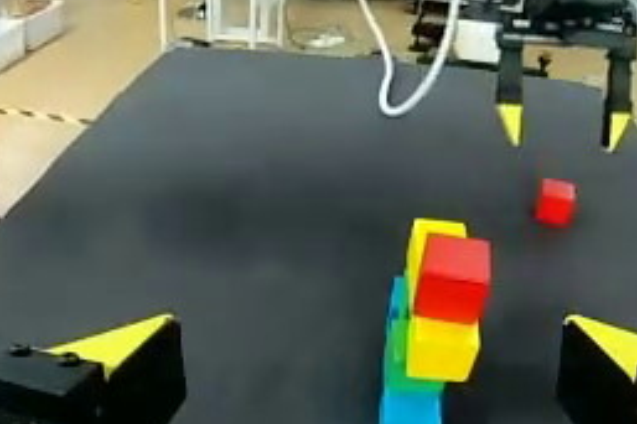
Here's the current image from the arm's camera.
From the image, the width of the red cube near (454, 271) is estimated at 30 mm.
The yellow cube near (442, 350) lies at a distance from the red cube near (454, 271) of about 40 mm.
